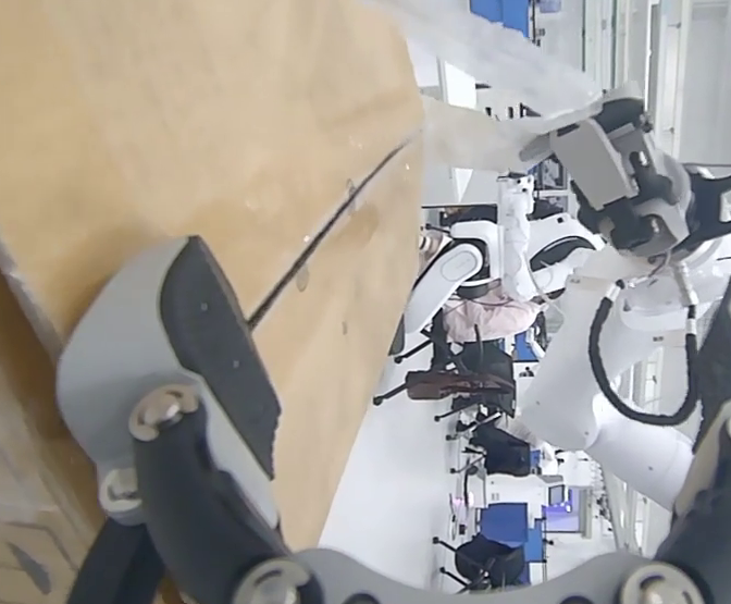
How far away does the spot at pixel 79,262 sit from the point where this was shot? A rough figure will do.
=> 101 millimeters
How far away does the spot at pixel 359,61 sit from the point where this was shot? A rough figure will do.
=> 243 millimeters
How far away does the spot at pixel 667,188 sit from the point where this was shot? A rough figure will do.
=> 224 millimeters
How far away does the spot at pixel 159,31 sit from the point where this was shot? A rough figure will do.
=> 121 millimeters
How far away does the spot at pixel 25,458 sit from the point where this was shot? A rough figure will do.
=> 112 millimeters
